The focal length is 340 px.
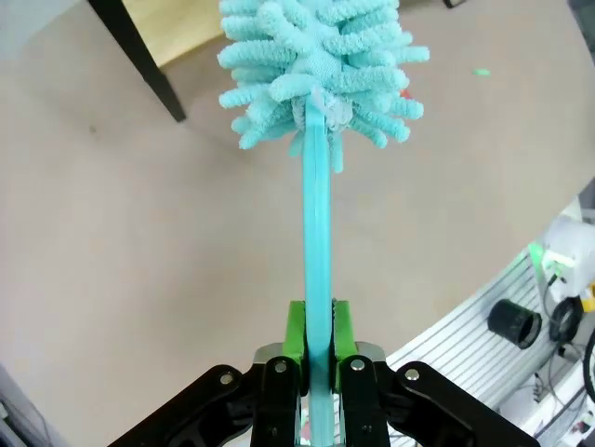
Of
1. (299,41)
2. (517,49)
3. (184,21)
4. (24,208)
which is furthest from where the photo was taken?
(517,49)

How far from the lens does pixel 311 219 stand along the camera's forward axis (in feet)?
0.379

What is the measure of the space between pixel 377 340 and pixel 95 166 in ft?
1.314

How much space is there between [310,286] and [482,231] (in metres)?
0.406

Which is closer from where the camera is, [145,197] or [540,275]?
[145,197]

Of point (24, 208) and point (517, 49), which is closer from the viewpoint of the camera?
point (24, 208)

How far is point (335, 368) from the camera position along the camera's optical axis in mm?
110

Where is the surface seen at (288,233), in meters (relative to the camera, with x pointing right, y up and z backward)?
(-0.011, -0.005, -0.372)

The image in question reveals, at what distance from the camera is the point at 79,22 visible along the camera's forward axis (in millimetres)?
282

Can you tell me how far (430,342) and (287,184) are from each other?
0.459 meters

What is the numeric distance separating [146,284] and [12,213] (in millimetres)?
195

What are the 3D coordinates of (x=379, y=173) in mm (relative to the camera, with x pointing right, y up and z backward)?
(95, 64, -384)

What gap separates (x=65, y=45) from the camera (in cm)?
28.3

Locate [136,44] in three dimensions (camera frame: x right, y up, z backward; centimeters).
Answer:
(-7.8, 8.8, -13.1)

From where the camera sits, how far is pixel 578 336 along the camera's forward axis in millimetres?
694

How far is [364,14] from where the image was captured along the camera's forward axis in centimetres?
11.3

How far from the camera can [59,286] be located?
0.323 m

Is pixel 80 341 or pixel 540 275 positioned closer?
pixel 80 341

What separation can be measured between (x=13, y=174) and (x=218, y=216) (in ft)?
0.863

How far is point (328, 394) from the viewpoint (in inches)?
4.56

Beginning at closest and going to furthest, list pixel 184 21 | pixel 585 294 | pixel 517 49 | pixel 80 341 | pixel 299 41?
pixel 299 41 → pixel 184 21 → pixel 80 341 → pixel 517 49 → pixel 585 294

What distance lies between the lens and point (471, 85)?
0.396 m

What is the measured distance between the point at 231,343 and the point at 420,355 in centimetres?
41.4
